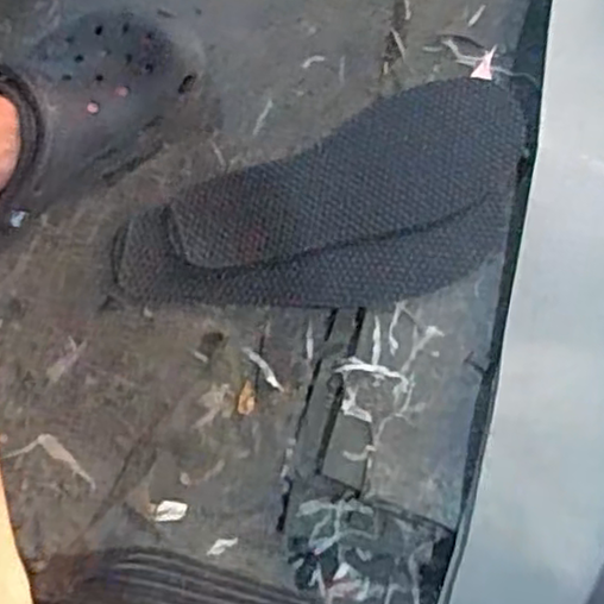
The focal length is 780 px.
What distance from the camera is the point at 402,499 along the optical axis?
482 mm

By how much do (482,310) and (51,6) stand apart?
15.17 inches

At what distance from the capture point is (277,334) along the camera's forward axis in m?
0.509

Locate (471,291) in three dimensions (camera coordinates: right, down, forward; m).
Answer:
(0.108, -0.007, 0.492)

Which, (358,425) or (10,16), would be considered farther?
(10,16)

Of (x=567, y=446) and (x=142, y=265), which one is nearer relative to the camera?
(x=567, y=446)

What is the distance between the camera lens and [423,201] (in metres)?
0.497

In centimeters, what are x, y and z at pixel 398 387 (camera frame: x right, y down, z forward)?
(6.1, 5.1, 48.9)

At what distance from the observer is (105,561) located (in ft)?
1.653

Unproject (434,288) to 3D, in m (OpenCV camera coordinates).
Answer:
(0.085, -0.009, 0.492)

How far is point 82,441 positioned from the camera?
51.4 centimetres

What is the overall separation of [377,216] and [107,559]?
26.4cm

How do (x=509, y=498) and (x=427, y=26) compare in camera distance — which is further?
(x=427, y=26)

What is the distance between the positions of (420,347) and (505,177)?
0.127m

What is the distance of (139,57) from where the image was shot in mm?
507

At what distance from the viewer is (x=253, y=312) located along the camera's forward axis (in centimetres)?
51.3

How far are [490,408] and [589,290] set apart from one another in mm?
98

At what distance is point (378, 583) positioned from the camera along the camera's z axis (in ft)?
1.666

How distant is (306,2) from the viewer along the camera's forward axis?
0.554m

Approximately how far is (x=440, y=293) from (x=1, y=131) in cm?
28.5

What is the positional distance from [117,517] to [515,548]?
23.9 centimetres
